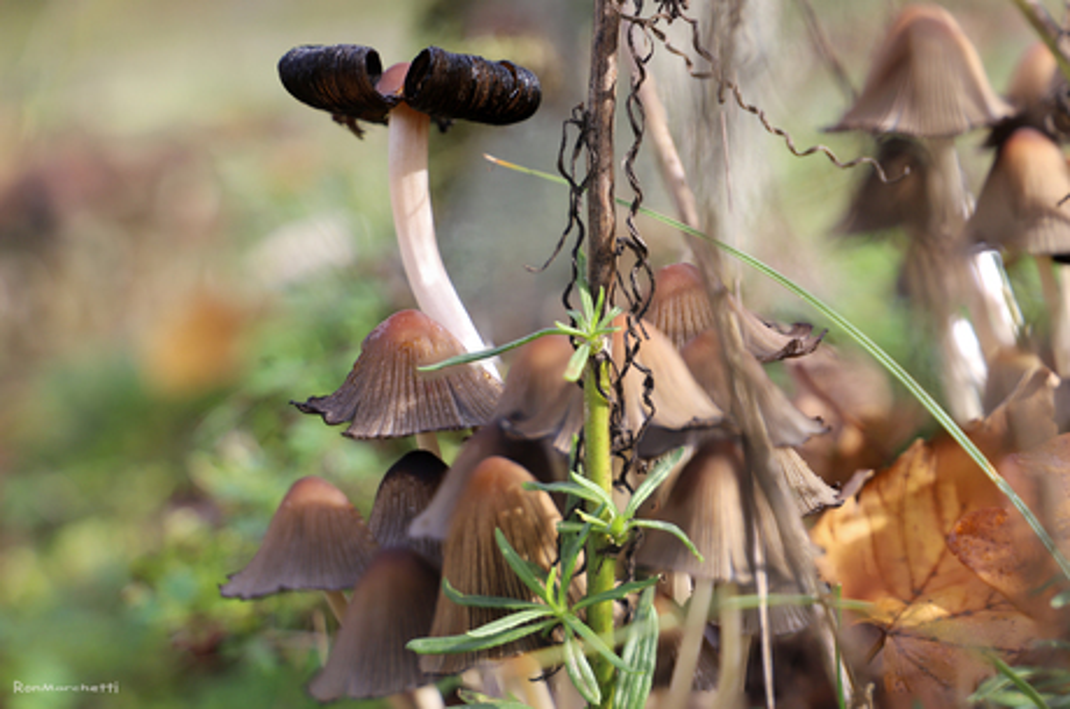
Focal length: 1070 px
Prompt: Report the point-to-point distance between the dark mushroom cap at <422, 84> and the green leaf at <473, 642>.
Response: around 0.076m

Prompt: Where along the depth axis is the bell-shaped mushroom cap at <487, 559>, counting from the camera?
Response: around 0.125m

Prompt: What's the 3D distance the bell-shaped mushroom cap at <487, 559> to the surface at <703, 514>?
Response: around 0.026m

